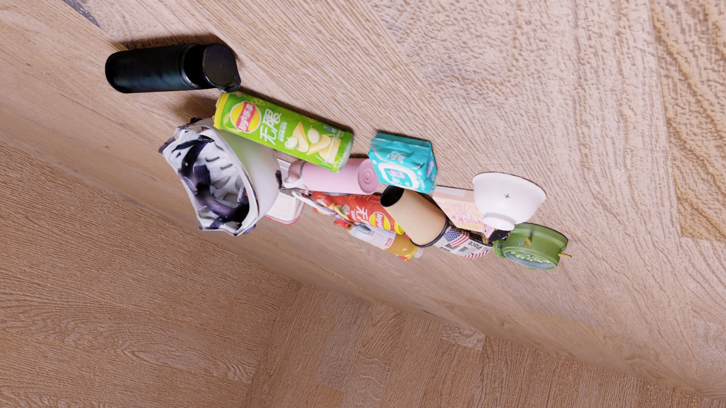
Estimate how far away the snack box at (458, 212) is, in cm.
97.7
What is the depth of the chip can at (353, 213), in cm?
112.5
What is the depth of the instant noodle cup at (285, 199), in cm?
115.3
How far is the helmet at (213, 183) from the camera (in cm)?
98.1
